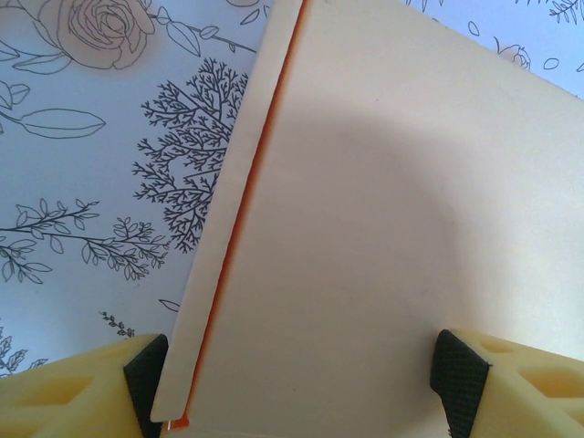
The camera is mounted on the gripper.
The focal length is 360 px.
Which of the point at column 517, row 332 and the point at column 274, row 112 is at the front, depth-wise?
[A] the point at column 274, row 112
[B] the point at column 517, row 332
A
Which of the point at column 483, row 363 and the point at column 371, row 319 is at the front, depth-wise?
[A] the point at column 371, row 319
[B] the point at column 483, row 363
B
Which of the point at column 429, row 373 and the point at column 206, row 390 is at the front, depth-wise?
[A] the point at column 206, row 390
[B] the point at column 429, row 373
A
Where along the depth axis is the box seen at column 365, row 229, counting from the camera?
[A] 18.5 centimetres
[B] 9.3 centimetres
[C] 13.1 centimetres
B
